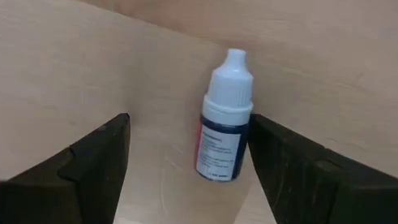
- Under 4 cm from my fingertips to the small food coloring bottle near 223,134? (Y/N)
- Y
